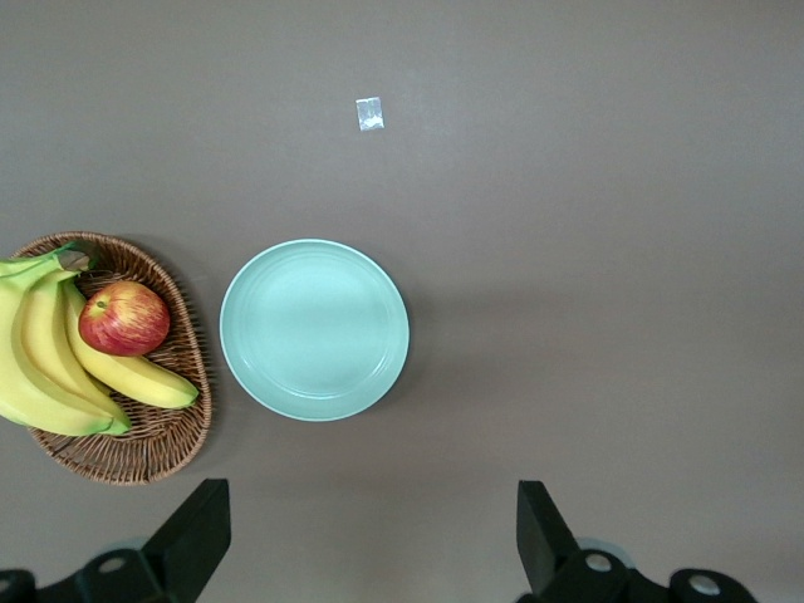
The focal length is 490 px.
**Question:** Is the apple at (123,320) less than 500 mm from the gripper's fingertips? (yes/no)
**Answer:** Yes.

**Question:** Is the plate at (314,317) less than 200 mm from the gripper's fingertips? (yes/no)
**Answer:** No.

